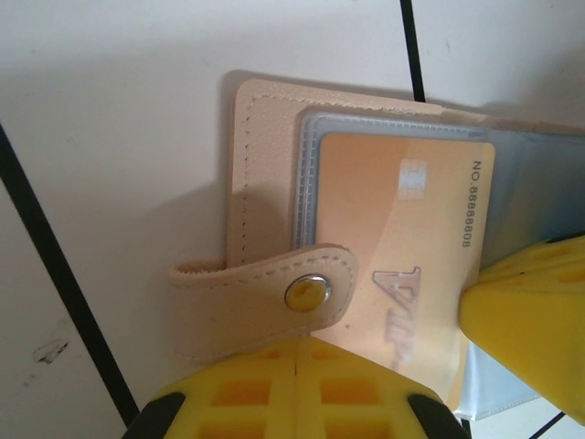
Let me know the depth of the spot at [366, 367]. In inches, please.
Depth: 2.9 inches.
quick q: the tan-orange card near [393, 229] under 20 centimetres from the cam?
yes
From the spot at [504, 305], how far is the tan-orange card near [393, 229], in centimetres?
About 3.7 centimetres.
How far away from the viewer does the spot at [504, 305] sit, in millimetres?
It's roughly 97 millimetres from the lens.
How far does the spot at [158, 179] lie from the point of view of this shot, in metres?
0.077 metres or so.
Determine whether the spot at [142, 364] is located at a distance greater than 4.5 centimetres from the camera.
yes
